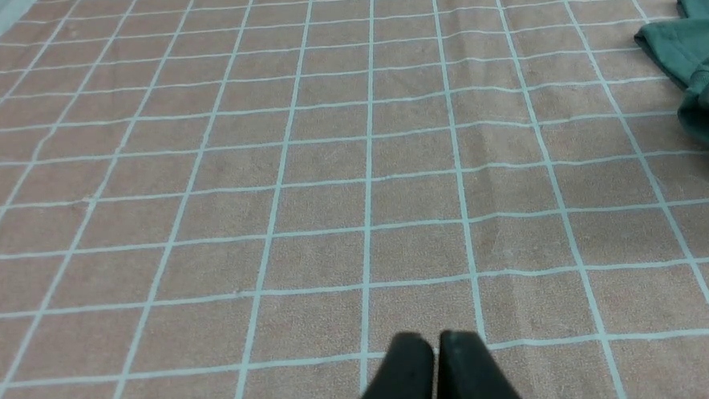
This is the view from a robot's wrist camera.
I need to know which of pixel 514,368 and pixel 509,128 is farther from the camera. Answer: Pixel 509,128
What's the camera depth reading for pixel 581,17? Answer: About 0.501 metres
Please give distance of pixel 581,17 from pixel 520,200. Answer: About 0.212 metres
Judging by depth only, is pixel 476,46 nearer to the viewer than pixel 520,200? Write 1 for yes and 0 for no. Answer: 0
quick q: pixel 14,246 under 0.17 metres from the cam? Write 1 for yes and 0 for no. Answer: 0
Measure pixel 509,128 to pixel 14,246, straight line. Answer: About 0.262 metres
